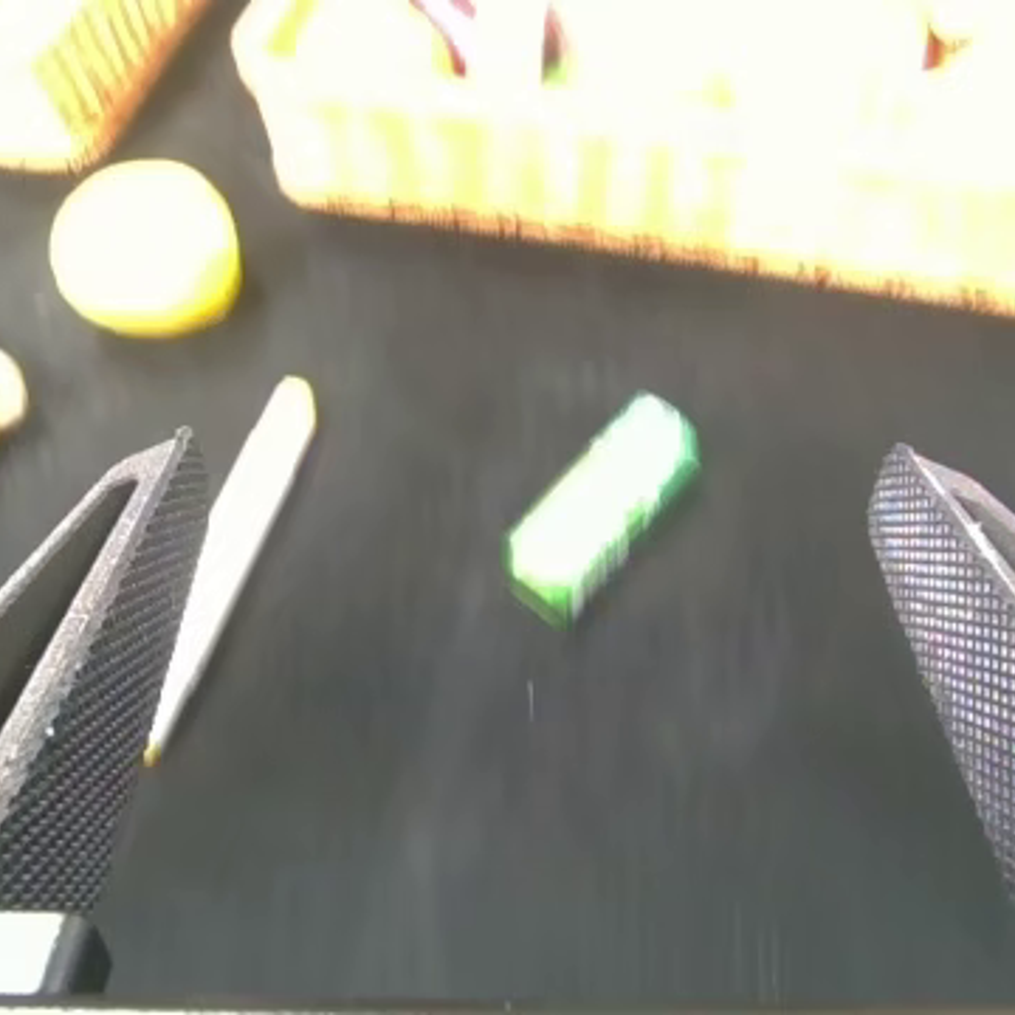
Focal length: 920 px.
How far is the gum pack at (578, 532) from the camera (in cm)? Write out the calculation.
True size ≈ 9.2 cm
Endpoints: (522, 598), (681, 411)
Size in pixels = √((681 − 522)² + (598 − 411)²) = 245 px
Depth = focal length × true size / size in pixels = 920 × 9.2 / 245 = 34.5 cm
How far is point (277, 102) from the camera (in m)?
0.410
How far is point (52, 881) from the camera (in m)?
0.083
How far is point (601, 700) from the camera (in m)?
0.313
